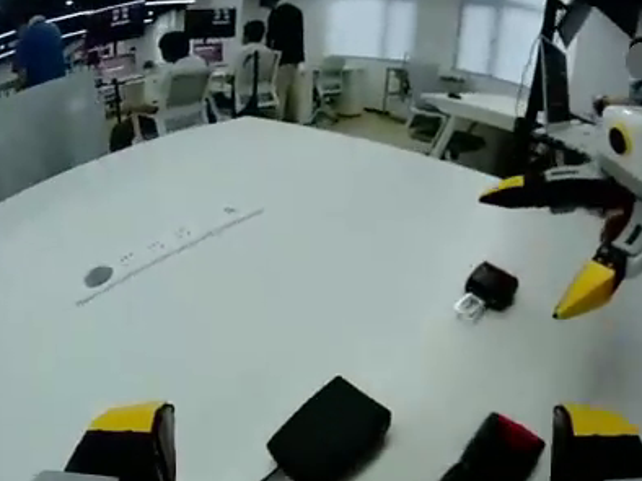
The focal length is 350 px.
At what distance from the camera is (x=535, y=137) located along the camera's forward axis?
0.68m

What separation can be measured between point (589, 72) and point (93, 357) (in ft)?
14.15

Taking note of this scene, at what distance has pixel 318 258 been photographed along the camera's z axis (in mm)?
408

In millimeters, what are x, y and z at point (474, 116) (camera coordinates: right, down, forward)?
(862, -710, 1732)

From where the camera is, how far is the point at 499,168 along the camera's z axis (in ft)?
7.18

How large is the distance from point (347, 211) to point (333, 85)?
4.28 metres

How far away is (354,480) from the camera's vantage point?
0.19 meters

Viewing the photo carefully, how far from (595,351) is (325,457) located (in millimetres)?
290

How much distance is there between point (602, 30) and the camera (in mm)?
2239

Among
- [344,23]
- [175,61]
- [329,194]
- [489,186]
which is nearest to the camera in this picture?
[329,194]

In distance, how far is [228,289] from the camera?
358 mm

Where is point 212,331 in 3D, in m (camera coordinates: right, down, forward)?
(-0.102, 0.084, 0.304)

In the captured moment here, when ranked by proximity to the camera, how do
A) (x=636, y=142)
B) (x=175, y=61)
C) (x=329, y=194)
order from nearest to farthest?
1. (x=636, y=142)
2. (x=329, y=194)
3. (x=175, y=61)

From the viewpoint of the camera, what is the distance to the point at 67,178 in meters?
0.68

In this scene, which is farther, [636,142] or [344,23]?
[344,23]

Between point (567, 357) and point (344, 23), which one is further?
point (344, 23)

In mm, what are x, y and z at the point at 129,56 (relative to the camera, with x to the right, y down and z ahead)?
(-1805, -1662, 2489)

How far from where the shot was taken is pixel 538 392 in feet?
0.76

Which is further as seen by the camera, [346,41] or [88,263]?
[346,41]

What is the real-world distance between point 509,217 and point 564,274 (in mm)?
161

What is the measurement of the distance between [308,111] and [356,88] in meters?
1.14

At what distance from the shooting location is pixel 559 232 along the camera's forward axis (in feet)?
1.54

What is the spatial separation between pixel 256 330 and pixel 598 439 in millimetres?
286
